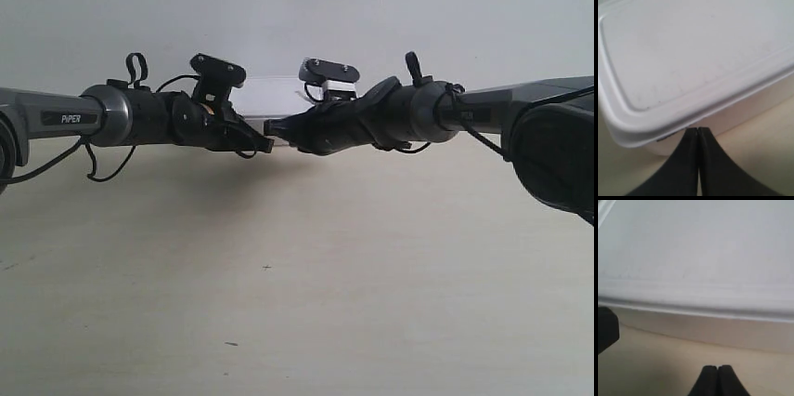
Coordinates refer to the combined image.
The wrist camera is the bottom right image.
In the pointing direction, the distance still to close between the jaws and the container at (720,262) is 3.7 cm.
